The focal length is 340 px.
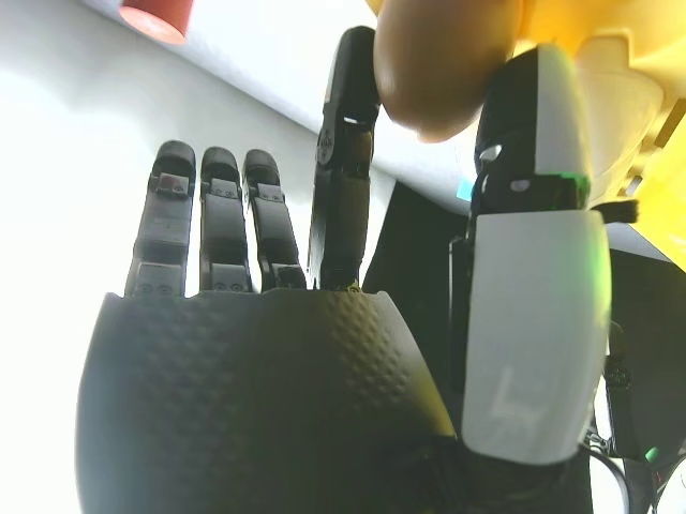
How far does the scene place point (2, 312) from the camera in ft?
1.16

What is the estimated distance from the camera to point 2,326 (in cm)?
35.3
